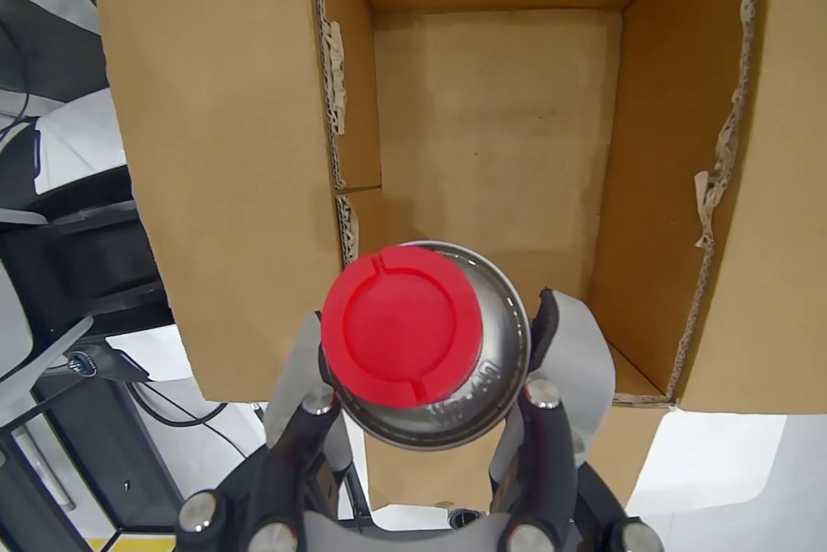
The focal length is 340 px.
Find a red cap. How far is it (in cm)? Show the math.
Position in the image: (401, 320)
Endpoints: (402, 246), (402, 407)
Size in pixels = 407 - 246 = 161 px
Physical size ≈ 3.8 cm
Depth = focal length × physical size / size in pixels = 340 × 3.8 / 161 = 8.0 cm
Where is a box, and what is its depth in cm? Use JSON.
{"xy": [654, 137], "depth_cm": 24.6}
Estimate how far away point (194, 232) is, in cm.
20.8
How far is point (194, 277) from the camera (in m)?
0.220
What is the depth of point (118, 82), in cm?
17.4
